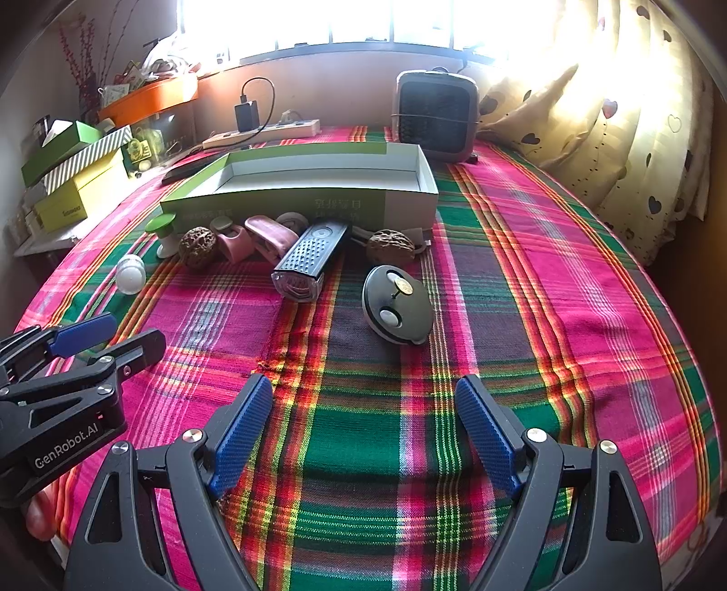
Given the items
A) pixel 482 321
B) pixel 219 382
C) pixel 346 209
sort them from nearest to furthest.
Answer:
1. pixel 219 382
2. pixel 482 321
3. pixel 346 209

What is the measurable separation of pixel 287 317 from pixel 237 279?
54mm

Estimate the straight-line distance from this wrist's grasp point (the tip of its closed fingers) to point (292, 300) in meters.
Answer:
0.064

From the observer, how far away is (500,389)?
11.9cm

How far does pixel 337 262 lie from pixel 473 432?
0.136m

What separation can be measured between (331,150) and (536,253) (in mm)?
249

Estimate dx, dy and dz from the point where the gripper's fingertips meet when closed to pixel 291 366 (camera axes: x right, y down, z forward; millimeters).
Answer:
(-35, -7, 2)

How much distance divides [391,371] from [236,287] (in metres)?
0.113

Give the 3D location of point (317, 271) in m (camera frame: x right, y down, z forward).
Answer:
(-0.023, -0.018, 0.146)

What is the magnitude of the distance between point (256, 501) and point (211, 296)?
0.129m

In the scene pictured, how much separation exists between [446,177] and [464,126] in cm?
8.8

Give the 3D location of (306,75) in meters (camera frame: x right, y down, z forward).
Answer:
(-0.131, -0.547, 0.492)

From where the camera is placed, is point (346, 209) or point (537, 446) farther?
point (346, 209)

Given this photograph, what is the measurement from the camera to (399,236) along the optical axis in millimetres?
170

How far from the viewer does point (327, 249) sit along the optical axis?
16.1cm

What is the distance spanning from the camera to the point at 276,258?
0.598ft

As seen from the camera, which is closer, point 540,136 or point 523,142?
point 540,136

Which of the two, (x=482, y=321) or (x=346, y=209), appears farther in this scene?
(x=346, y=209)

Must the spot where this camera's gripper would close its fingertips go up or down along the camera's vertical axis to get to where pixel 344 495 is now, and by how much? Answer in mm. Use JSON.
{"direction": "down", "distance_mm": 36}

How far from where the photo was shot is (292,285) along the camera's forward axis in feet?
0.495

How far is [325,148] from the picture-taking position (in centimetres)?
29.3

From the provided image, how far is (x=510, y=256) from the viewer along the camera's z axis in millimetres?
194

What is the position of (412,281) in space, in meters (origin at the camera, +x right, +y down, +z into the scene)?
(0.027, -0.013, 0.144)

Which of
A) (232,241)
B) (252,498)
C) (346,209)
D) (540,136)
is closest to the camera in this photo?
(252,498)

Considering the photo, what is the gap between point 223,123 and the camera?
57.5 centimetres

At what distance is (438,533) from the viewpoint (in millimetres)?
75

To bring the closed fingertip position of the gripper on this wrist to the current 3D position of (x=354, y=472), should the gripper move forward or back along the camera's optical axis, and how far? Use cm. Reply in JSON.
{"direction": "back", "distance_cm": 3.4}
